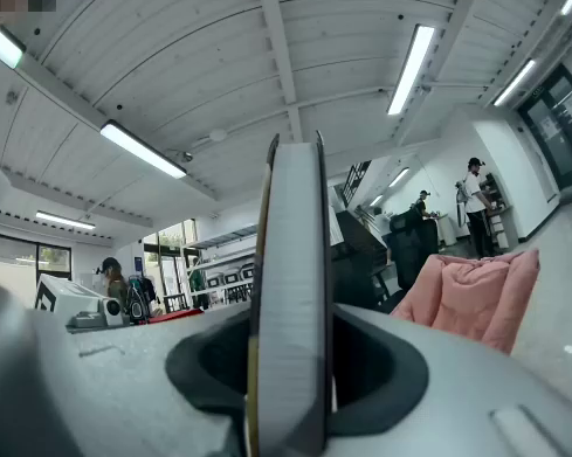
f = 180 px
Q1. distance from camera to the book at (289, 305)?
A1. Around 0.07 m.

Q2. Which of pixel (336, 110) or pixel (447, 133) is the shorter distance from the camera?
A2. Pixel (336, 110).

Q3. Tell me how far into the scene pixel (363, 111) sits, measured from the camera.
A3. Around 2.32 m.

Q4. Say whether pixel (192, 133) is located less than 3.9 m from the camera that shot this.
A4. Yep.

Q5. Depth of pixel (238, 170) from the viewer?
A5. Around 3.10 m.

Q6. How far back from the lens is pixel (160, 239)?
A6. Around 5.41 m.

